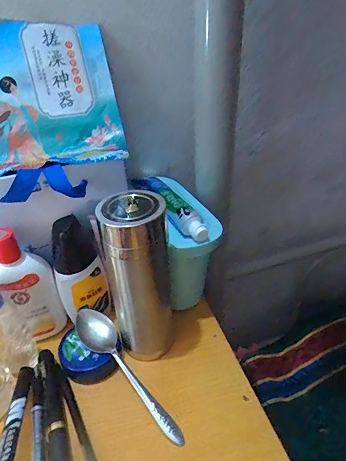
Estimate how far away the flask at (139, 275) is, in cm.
35.6
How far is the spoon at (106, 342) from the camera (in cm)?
35.5
